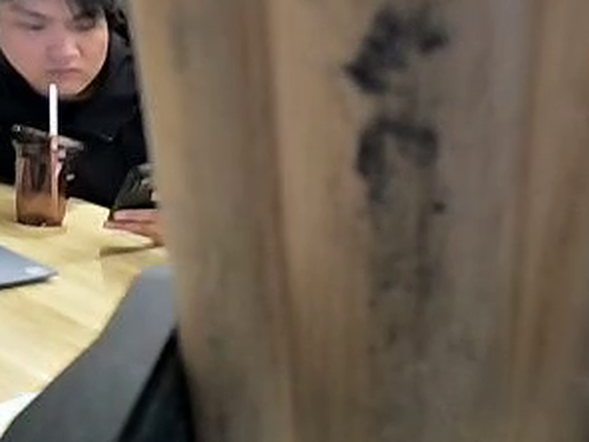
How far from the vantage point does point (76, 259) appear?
2.487ft

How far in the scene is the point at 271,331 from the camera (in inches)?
2.44

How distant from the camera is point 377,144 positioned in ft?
0.17

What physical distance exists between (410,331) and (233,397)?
21 mm

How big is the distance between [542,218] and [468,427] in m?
0.02

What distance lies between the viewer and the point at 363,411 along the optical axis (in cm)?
6.2

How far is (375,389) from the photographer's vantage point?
0.06 meters

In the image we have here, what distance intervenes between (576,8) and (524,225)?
1.9 cm

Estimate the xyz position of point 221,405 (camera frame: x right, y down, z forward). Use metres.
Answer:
(-0.007, 0.019, 0.067)

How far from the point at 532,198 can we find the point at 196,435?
0.04 metres

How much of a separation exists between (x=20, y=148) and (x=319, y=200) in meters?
0.87

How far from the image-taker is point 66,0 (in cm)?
89.4

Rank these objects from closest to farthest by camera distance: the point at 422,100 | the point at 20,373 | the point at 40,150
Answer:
the point at 422,100
the point at 20,373
the point at 40,150

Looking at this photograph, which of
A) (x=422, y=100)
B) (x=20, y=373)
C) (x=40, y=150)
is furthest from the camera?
(x=40, y=150)

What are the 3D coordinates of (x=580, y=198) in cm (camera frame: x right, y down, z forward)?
(2.6, -0.2, 5.1)

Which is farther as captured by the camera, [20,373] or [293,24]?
[20,373]

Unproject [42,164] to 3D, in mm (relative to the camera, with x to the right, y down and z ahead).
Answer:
(-328, -77, 850)

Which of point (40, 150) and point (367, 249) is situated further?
point (40, 150)

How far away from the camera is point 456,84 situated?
0.160ft

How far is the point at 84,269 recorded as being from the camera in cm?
73.5

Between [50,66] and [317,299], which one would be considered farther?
[50,66]

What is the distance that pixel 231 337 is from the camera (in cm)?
6.4

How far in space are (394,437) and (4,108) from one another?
3.512 feet
